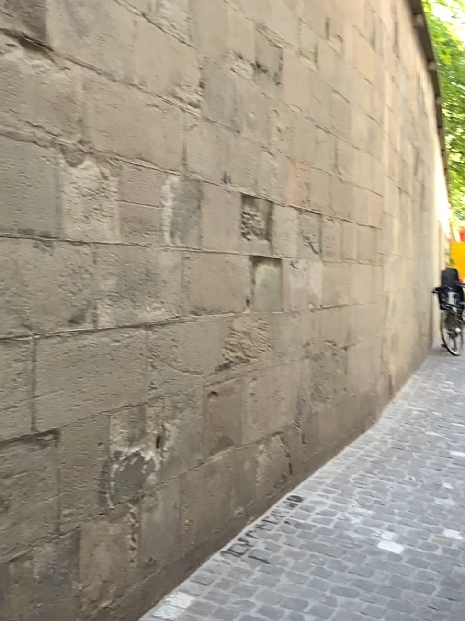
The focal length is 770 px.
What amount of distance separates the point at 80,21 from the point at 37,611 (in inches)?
73.9

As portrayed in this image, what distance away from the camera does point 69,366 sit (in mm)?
2490

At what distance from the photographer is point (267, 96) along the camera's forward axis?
13.6 feet

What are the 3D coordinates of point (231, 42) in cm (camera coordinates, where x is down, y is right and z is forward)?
(-129, 0, 365)

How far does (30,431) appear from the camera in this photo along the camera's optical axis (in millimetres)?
2317

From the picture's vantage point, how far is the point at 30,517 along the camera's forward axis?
2.33 metres

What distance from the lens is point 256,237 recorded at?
398 cm

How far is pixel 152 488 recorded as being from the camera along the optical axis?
9.89 ft

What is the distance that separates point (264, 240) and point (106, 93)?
5.26ft

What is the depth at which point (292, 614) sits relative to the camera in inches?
116

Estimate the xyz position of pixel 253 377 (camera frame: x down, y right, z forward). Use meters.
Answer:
(0.34, 0.11, 3.96)

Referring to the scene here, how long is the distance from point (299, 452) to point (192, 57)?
247 centimetres

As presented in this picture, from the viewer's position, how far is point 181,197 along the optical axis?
3.18 m

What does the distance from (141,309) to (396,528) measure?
1882mm

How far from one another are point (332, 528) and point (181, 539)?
915 mm

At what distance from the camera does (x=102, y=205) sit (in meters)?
2.64

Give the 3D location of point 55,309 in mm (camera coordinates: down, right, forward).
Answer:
(-5, -557, 2412)
